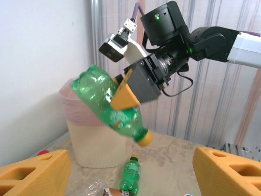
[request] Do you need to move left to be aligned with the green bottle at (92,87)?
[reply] Yes
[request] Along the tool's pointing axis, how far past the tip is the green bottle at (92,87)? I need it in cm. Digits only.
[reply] 14.9
